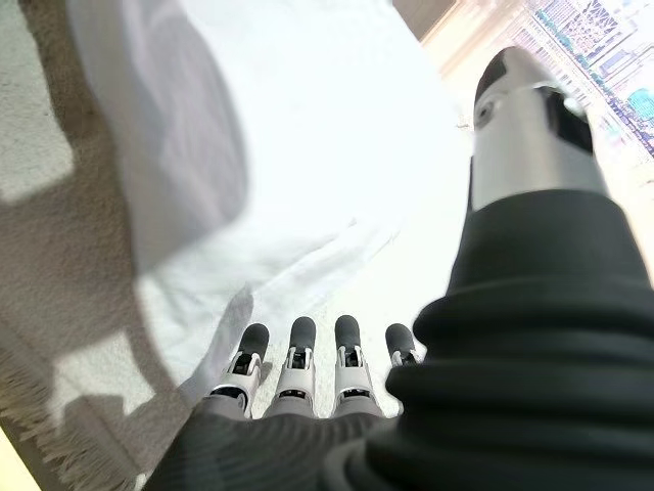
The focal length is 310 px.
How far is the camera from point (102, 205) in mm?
271

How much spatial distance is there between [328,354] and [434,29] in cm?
328.8

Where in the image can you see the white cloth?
[287, 134]

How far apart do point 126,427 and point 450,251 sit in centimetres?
34.1

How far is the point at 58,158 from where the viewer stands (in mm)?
273

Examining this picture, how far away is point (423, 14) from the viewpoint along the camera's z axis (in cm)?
268.0

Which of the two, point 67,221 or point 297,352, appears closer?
point 297,352

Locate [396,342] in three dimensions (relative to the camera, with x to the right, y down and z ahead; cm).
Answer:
(2.8, 3.7, 12.7)

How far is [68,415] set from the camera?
22.9 cm

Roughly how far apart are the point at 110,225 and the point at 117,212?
0.013 metres

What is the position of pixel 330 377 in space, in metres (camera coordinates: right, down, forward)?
(0.003, 0.101, 0.247)

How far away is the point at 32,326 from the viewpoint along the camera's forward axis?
0.241 m

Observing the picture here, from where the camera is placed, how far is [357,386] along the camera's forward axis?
10.8cm

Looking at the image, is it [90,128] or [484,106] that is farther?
[90,128]

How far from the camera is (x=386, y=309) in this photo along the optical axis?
0.293 metres

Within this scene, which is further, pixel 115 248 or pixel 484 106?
pixel 115 248

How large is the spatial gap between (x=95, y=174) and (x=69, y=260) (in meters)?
0.078

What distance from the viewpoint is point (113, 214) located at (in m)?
0.271
